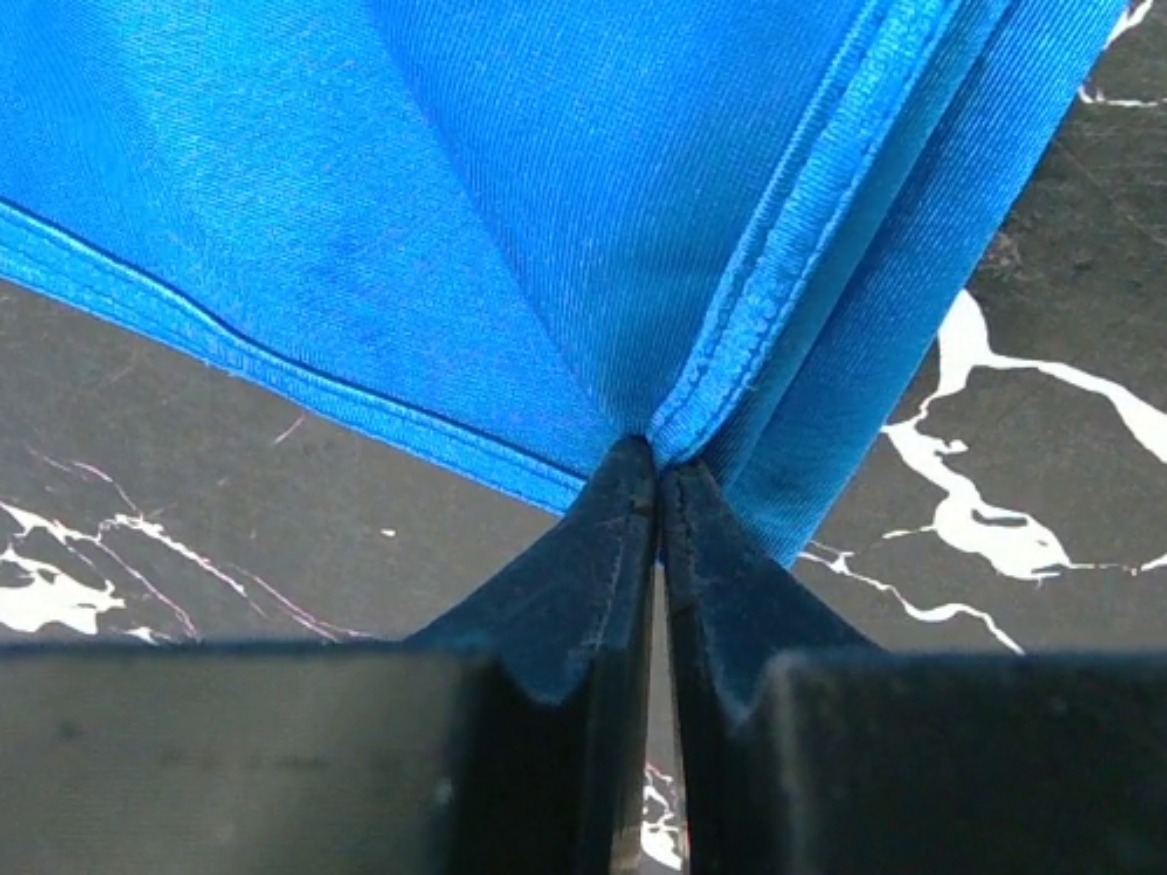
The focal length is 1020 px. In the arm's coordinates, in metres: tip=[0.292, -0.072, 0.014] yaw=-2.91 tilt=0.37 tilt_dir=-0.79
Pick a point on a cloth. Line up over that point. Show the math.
Cloth: at (503, 92)
Where the gripper would land: (660, 453)
Offset right in the picture: about -0.018 m
Offset up in the picture: about 0.056 m
Picture right, in the arm's axes = (cos(yaw), sin(yaw)) = (cos(-2.91), sin(-2.91)) = (-0.973, -0.230)
Picture up, in the arm's axes = (-sin(yaw), cos(yaw)) = (0.230, -0.973)
Move = offset right * picture right + offset up * picture up = -0.018 * (-0.973, -0.230) + 0.056 * (0.230, -0.973) = (0.030, -0.050) m
Goal = tip + move = (0.292, -0.072) + (0.030, -0.050) = (0.322, -0.122) m
Distance to move = sqrt(0.030^2 + (-0.050)^2) = 0.058 m
Lined up to begin with (within 0.02 m)? 0.058 >= 0.02, so no
